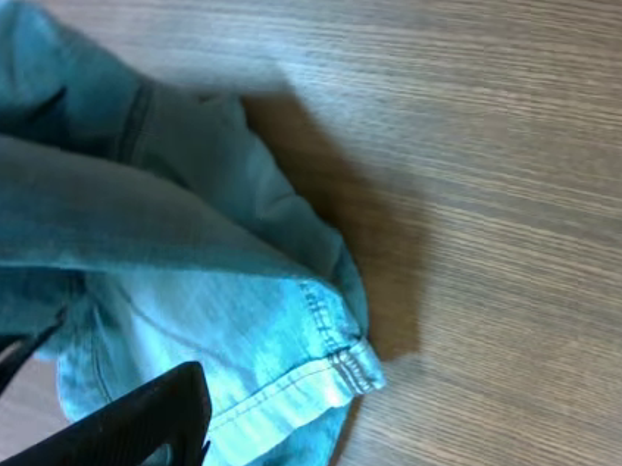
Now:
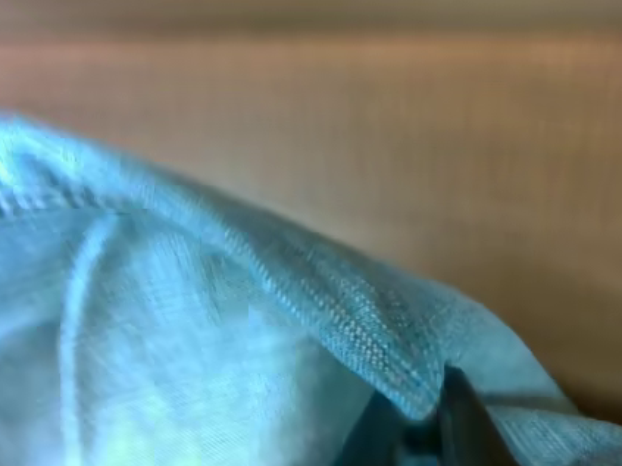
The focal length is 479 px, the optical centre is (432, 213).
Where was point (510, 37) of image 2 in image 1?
out of view
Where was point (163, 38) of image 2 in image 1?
out of view
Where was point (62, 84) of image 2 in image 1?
out of view
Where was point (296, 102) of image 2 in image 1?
out of view
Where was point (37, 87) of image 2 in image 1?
out of view
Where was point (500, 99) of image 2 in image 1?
out of view
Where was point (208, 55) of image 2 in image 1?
out of view
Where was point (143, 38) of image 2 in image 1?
out of view
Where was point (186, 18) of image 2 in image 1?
out of view
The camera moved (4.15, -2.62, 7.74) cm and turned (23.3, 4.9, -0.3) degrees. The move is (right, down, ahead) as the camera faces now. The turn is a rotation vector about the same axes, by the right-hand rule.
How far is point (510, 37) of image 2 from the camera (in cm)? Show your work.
Same point in image 1: out of view, so can't triangulate
Depth: about 22.3 cm
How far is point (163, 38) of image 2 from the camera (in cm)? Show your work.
Same point in image 1: out of view, so can't triangulate
Depth: about 27.3 cm
